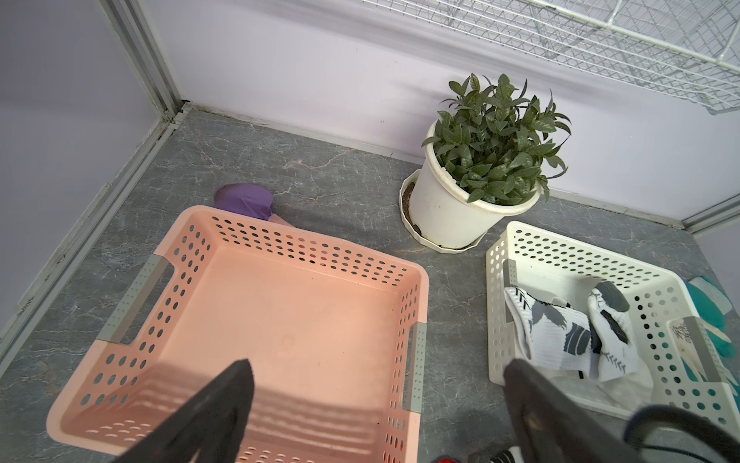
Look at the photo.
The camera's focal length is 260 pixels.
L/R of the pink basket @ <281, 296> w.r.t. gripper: Left
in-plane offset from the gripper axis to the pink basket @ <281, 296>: 12.4 cm to the left, then 14.8 cm down
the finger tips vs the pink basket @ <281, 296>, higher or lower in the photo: Lower
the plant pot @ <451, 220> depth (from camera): 36.9 cm
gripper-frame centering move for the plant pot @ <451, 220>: 11.1 cm to the right, then 7.0 cm down
